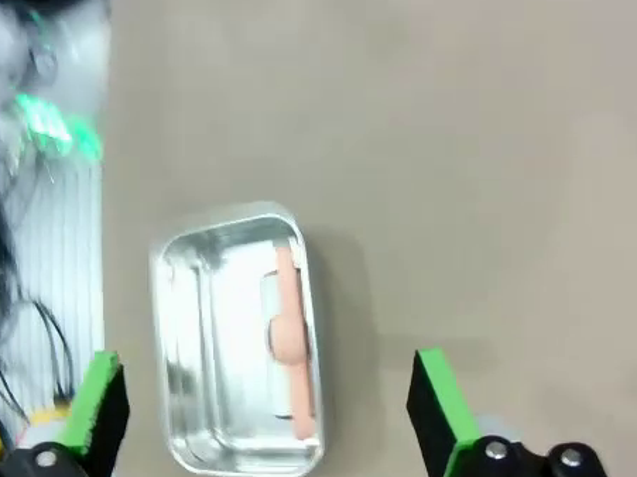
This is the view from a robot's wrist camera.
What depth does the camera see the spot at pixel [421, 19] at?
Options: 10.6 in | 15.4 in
15.4 in

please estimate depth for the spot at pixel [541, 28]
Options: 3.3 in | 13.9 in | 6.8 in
13.9 in

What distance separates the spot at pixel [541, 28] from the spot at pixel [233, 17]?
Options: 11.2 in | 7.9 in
11.2 in

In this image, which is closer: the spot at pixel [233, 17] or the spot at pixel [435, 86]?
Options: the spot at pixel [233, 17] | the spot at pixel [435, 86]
the spot at pixel [435, 86]

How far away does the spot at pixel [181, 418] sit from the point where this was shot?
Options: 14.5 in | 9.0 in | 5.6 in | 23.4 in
14.5 in

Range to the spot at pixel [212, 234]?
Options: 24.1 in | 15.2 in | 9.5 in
15.2 in

